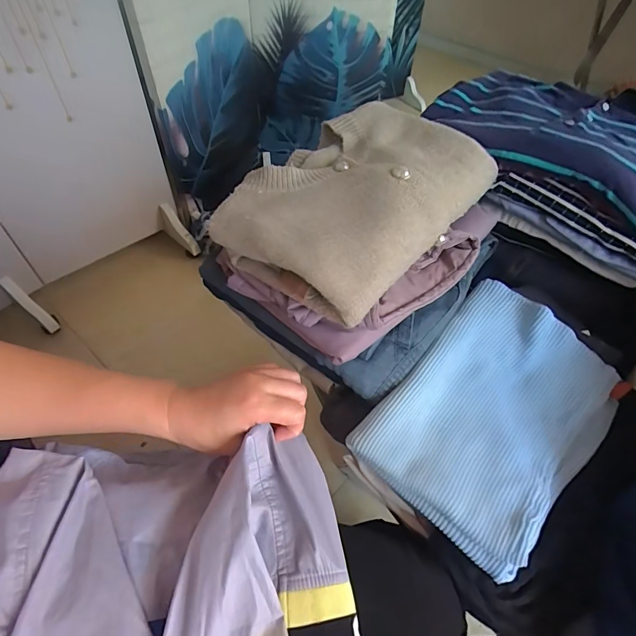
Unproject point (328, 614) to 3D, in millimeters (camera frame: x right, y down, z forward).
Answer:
(7, 202, 278)

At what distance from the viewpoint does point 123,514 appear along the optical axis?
0.324 meters

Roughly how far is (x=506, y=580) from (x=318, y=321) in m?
0.261

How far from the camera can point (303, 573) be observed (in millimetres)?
293

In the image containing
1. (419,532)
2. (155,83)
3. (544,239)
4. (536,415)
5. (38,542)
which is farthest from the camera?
(155,83)

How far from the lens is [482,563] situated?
0.327m

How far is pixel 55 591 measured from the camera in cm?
27.9

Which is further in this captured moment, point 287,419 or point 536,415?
point 536,415

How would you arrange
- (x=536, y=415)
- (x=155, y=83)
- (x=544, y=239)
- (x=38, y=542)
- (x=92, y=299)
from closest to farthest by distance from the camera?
(x=38, y=542) < (x=536, y=415) < (x=544, y=239) < (x=155, y=83) < (x=92, y=299)

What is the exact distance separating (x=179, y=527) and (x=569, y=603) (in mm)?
320

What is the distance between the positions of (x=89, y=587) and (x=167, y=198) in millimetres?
1104

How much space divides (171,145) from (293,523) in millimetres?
1032

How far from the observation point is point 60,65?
2.771 ft

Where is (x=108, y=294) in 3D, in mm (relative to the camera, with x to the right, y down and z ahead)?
(-567, -64, 1108)

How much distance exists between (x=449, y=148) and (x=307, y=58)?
102.1 centimetres

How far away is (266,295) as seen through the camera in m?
0.418

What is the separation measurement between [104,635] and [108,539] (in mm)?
61

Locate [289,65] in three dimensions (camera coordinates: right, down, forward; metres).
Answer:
(-0.087, -0.753, 1.219)

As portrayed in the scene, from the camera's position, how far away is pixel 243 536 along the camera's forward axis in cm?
28.6

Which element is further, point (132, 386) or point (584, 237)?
point (584, 237)

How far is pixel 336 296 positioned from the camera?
12.92 inches

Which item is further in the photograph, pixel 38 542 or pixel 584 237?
pixel 584 237

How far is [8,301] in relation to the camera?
0.973 m
